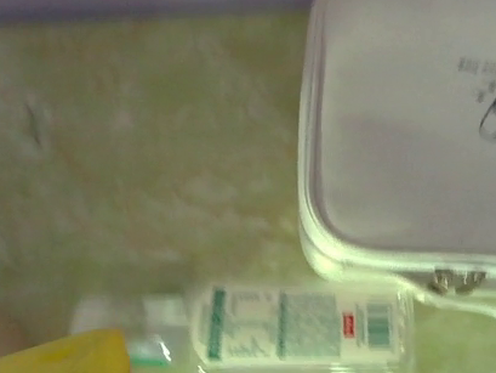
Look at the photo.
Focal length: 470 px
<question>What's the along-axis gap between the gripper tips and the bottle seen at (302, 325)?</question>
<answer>5.3 in</answer>
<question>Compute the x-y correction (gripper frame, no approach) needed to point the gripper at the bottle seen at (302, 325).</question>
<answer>left by 0.2 in / down by 4.9 in</answer>
